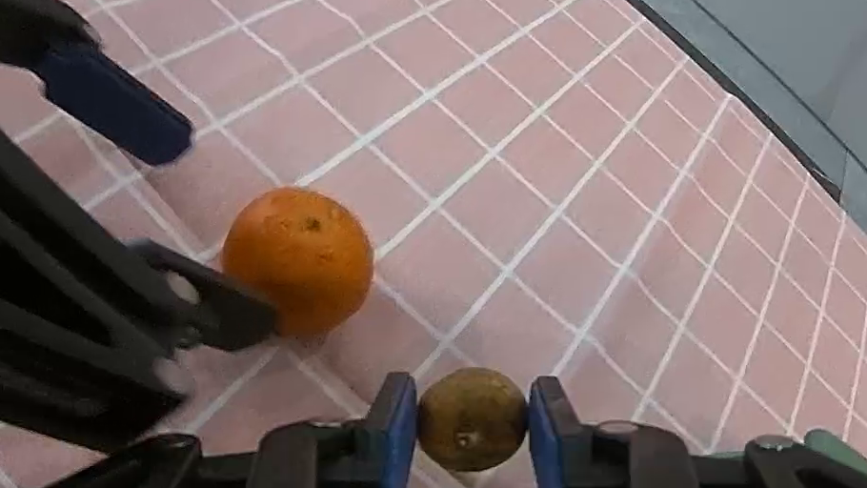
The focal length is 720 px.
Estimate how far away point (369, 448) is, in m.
0.10
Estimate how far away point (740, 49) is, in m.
1.51
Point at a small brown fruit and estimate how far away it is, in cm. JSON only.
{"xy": [473, 414], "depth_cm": 14.5}
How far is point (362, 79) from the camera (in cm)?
30.4
